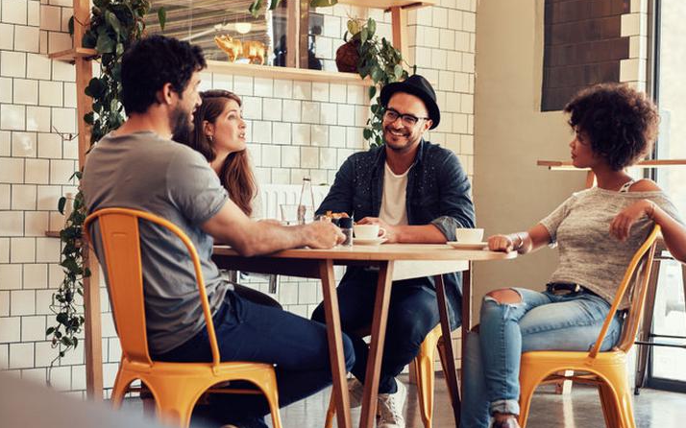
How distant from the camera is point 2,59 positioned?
4444 mm

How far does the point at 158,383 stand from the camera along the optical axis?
260 cm

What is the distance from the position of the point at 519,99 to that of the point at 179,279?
354cm

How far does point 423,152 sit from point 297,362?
1339 millimetres

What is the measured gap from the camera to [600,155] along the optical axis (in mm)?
3332

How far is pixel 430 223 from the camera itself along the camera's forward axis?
3.67 metres

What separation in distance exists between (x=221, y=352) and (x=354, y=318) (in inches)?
43.3

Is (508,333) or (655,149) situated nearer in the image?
(508,333)

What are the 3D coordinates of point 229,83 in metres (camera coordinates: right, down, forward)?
(-0.56, -0.64, 5.12)

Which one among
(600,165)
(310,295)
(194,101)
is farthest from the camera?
(310,295)

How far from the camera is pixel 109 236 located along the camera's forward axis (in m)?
2.56

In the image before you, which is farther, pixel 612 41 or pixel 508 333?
pixel 612 41

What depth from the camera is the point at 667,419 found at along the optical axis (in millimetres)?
4480

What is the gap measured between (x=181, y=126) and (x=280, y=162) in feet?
8.16

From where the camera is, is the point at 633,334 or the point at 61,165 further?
the point at 61,165

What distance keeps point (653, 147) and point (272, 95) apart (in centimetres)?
195

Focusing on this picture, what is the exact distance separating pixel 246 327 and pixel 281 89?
278 centimetres

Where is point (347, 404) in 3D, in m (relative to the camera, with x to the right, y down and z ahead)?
(0.01, 0.54, 2.93)

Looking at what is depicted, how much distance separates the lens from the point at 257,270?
3134 mm

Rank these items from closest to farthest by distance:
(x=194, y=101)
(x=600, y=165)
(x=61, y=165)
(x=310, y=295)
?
1. (x=194, y=101)
2. (x=600, y=165)
3. (x=61, y=165)
4. (x=310, y=295)

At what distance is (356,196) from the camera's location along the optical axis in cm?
396

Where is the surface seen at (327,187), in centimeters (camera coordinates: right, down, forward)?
(-8, -13, 532)

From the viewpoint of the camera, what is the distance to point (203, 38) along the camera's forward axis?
5040 millimetres
